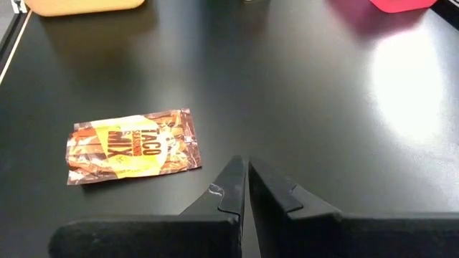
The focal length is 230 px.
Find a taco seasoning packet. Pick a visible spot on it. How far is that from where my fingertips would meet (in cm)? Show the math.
Where the fingertips would meet: at (251, 167), depth ≈ 10.9 cm
Taco seasoning packet: at (142, 145), depth ≈ 24.3 cm
Ahead = object depth − fingertip depth = 24.3 − 10.9 = 13.4 cm
Right of the fingertips ≈ -10.1 cm
Down from the fingertips ≈ 0.1 cm
Distance = √(ahead² + right² + down²) = √(13.4² + (-10.1)² + 0.1²) = 16.8 cm
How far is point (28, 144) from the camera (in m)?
0.252
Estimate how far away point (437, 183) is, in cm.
23.8
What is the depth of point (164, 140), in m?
0.252
